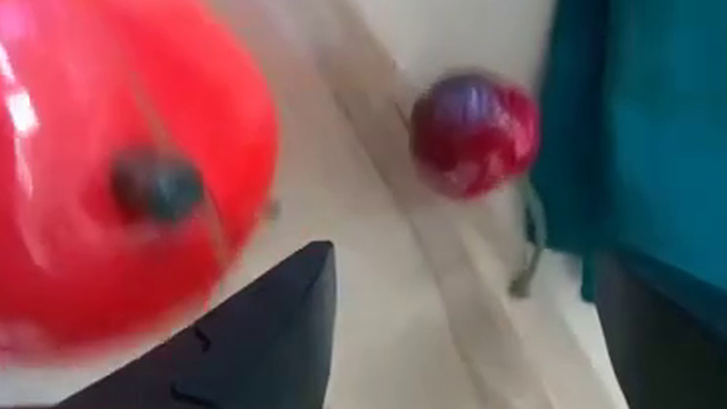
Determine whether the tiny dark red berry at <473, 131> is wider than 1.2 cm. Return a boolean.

true

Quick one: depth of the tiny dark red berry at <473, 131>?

11.2 cm

